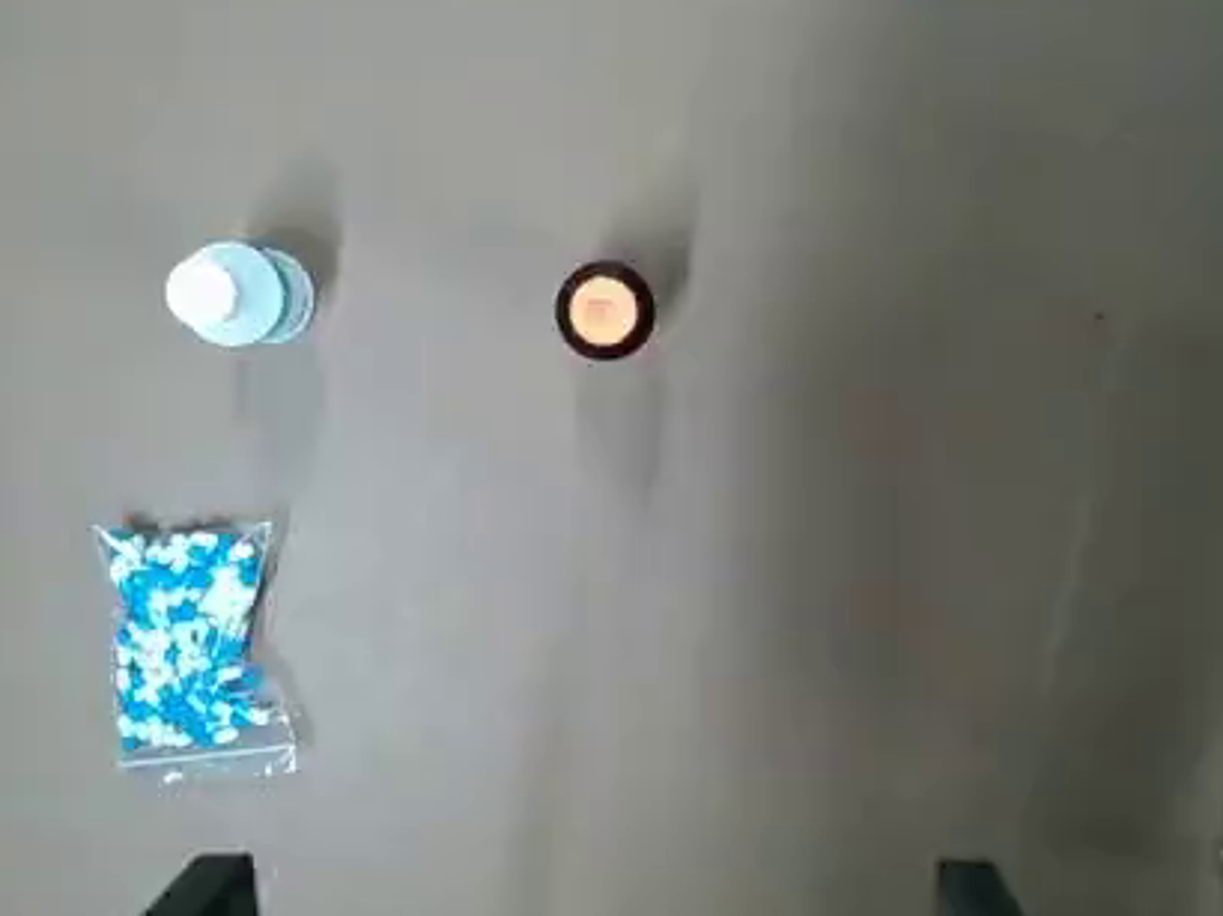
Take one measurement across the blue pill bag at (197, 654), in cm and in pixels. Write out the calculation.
Real size: about 13.3 cm
Edges: (185, 529), (209, 773)
Apparent size = sqrt((209 - 185)^2 + (773 - 529)^2) = 245 px
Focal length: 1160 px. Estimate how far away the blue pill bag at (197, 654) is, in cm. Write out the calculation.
Depth = focal length * real size / apparent size = 1160 * 13.3 / 245 = 63.0 cm
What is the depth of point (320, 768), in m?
0.618
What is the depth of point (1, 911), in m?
0.624
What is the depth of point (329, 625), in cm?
60.6
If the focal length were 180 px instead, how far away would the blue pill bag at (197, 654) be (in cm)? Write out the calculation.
Depth = focal length * real size / apparent size = 180 * 13.3 / 245 = 9.8 cm
